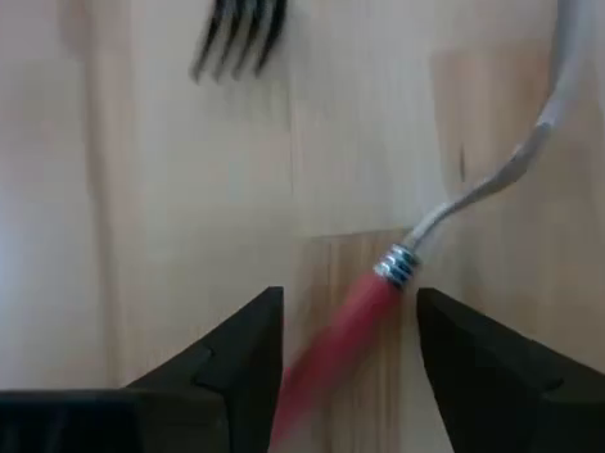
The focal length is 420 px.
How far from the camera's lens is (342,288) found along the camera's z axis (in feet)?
0.371

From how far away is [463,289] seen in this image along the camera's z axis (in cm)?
10.9

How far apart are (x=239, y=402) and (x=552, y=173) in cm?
9.8

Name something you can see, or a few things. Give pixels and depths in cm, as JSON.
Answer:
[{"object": "red-handled fork", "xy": [343, 338], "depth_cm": 10.7}]

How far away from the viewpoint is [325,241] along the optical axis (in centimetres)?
11.5

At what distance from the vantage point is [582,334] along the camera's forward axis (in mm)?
104

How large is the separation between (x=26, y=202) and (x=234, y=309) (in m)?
0.072

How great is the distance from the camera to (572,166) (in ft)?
0.355

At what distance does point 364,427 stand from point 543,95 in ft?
0.335

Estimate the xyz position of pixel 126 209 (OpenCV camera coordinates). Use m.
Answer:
(-0.051, -0.005, 0.122)

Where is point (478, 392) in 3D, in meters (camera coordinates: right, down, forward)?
(0.032, 0.030, 0.073)

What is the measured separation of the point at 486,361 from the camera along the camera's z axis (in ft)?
0.231

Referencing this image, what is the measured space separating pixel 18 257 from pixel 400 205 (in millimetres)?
113

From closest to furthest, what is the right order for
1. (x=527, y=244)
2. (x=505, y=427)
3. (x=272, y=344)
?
(x=505, y=427)
(x=272, y=344)
(x=527, y=244)

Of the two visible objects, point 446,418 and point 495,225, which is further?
point 495,225

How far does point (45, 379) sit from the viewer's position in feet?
0.396

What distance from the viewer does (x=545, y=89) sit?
0.111m

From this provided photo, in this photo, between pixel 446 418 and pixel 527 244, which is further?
pixel 527 244
